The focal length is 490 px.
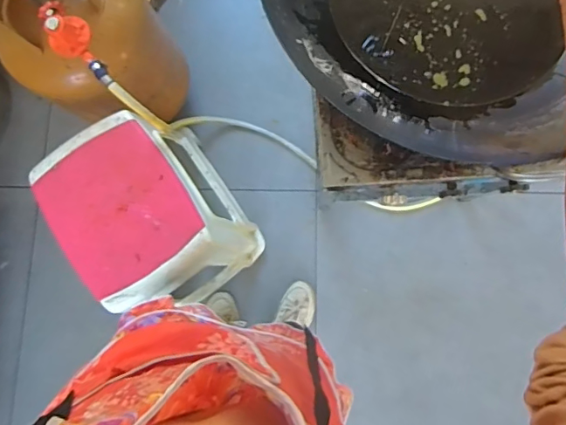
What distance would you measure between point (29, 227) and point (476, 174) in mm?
1266

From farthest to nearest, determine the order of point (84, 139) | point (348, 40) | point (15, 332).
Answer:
point (15, 332)
point (84, 139)
point (348, 40)

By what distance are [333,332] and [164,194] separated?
73.6cm

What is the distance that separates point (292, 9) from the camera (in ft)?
2.123

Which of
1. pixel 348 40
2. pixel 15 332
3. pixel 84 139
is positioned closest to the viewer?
pixel 348 40

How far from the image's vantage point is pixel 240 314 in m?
1.494

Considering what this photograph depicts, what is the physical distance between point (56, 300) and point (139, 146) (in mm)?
733

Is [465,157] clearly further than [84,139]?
No

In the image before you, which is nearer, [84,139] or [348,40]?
[348,40]

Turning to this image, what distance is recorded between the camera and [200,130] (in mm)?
1447

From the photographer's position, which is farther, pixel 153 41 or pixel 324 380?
pixel 153 41

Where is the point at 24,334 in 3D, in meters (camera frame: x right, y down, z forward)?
(-0.706, 0.320, 1.471)

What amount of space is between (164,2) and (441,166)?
3.868ft

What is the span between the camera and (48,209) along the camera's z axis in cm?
99.0

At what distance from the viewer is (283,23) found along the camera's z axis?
617 millimetres

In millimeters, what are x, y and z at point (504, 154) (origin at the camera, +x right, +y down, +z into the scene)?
(276, -75, 593)

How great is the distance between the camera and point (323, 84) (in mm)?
613

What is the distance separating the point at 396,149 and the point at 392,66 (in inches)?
5.55

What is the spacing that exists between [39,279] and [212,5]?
3.149 ft

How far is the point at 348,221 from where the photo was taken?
1431mm

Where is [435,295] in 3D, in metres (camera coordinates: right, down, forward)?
(0.423, 0.218, 1.390)

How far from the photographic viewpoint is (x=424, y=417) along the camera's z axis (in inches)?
54.70

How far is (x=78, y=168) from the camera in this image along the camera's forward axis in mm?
990
